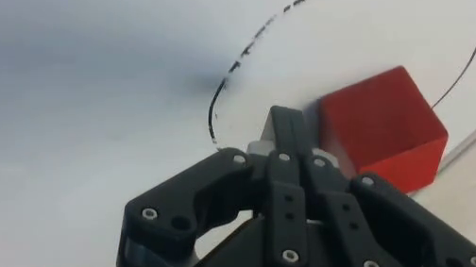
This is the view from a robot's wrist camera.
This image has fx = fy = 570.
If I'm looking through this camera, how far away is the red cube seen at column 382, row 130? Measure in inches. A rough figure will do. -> 11 in.
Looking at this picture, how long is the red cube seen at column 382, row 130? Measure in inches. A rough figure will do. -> 3 in.
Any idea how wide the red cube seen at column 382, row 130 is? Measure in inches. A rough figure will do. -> 2 in.
